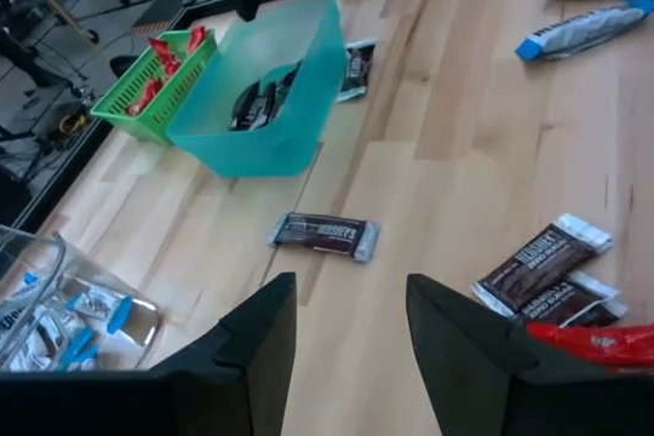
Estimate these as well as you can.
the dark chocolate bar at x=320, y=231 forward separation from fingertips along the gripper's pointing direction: 7.0 in
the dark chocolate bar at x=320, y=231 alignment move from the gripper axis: left 0.3 in, down 2.1 in
